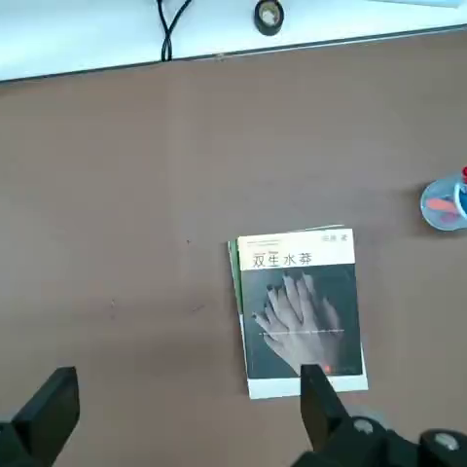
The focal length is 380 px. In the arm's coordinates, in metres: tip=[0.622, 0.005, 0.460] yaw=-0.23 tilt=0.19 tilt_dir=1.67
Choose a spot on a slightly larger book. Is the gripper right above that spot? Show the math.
Slightly larger book: pixel (302, 321)
Spot straight below the gripper: (227, 287)
Gap right in the image ≈ 0.109 m
Gap up in the image ≈ -0.045 m
Image right, in the arm's axes = (cos(yaw), sin(yaw)) = (cos(-0.23), sin(-0.23)) = (0.974, -0.228)
Image up, in the arm's axes = (-sin(yaw), cos(yaw)) = (0.228, 0.974)
Move = gap right × image right + gap up × image up = 0.109 × (0.974, -0.228) + (-0.045) × (0.228, 0.974) = (0.096, -0.069) m
Goal = tip + move = (0.622, 0.005) + (0.096, -0.069) = (0.718, -0.064) m
Distance to move = √(0.096² + (-0.069)²) = 0.118 m
Lined up (within 0.02 m)? 0.118 ≥ 0.02, so no
